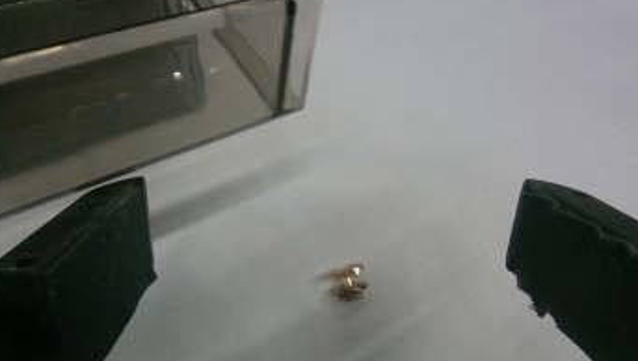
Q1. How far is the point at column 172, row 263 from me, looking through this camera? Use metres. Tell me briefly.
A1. Looks like 0.139 meters.

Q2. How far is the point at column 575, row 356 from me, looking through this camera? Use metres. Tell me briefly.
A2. Looks like 0.135 meters.

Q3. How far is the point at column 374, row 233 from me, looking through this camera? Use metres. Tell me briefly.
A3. Looks like 0.156 meters.

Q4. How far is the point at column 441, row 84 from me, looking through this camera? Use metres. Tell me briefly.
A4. Looks like 0.219 meters.

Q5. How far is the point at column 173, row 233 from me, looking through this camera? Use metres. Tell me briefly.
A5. Looks like 0.146 meters.

